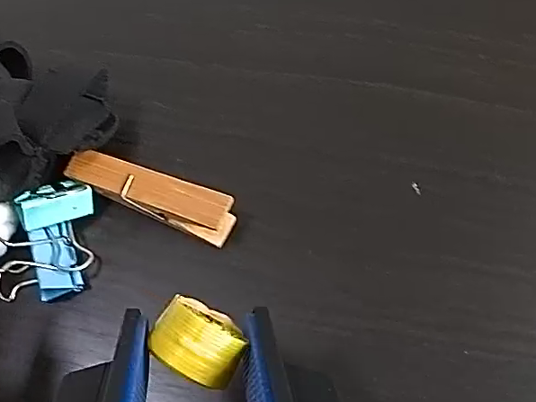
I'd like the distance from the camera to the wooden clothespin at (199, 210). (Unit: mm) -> about 171 mm
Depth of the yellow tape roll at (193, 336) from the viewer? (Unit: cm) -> about 10.6 cm
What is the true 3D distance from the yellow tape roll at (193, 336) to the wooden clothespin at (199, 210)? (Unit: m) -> about 0.068 m
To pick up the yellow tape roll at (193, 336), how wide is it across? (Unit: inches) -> about 0.7 in
